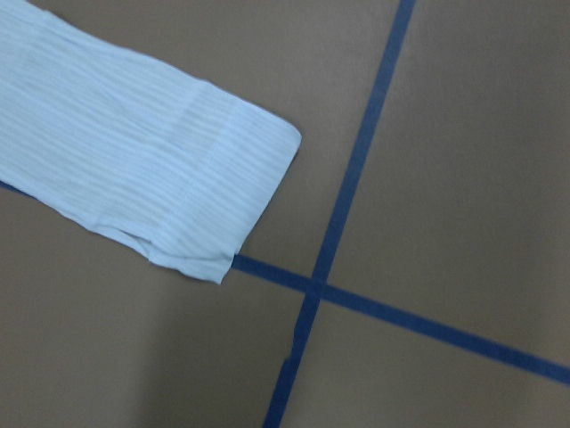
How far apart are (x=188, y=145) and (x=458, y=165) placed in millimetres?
176

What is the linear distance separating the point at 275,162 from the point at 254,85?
0.056 m

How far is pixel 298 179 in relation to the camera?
0.269 meters

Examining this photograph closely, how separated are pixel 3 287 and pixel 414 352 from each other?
0.272 metres

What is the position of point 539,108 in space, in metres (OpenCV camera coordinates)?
(0.161, -0.066, 0.262)

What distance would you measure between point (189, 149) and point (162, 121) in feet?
0.089

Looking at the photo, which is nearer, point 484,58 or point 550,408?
point 550,408

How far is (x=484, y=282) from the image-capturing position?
253 millimetres

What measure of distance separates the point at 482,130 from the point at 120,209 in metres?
0.240

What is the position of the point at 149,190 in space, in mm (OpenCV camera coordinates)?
(-91, -15, 275)

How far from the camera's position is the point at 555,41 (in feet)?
0.870

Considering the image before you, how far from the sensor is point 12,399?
0.267m

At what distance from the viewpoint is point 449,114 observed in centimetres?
26.5

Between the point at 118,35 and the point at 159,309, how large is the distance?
192mm

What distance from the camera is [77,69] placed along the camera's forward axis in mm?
289

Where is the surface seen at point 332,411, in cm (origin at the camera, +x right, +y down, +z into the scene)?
(2.8, 12.1, 25.2)

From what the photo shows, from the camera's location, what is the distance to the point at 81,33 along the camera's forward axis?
11.48 inches

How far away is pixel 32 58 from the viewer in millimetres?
292

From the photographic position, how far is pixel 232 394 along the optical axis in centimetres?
25.7

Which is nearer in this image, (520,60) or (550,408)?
(550,408)

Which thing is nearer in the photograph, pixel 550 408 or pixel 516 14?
pixel 550 408
